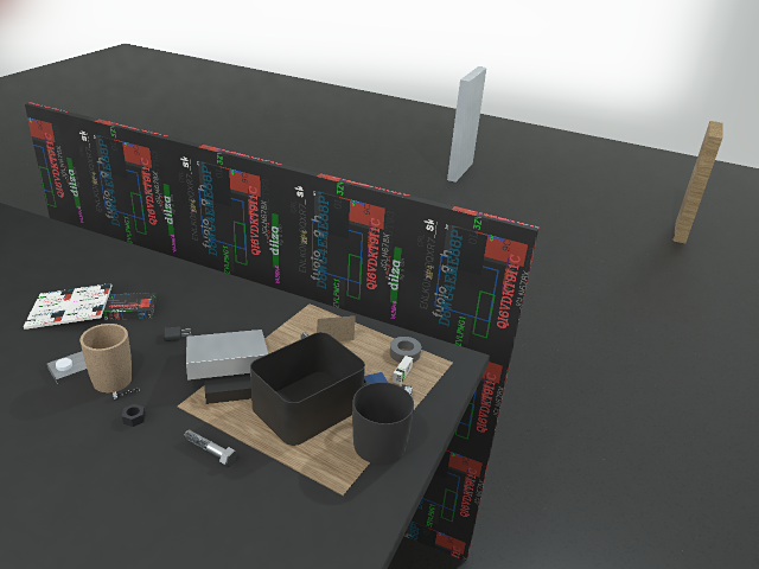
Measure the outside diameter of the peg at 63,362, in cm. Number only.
2.6
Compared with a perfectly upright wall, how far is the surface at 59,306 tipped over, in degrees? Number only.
81
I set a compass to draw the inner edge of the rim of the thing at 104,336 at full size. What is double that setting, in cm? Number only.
6.6
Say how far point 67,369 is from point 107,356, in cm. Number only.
12.3
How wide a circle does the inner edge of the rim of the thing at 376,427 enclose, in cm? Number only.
9.2
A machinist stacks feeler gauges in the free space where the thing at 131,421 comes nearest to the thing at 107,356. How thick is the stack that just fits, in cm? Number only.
6.2
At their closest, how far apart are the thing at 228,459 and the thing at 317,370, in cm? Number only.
7.4
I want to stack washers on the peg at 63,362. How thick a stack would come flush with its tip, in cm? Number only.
0.8
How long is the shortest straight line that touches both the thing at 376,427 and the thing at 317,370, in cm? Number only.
0.6
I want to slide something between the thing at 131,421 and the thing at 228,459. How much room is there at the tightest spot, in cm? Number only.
8.6
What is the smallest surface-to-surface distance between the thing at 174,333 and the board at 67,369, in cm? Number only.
11.8
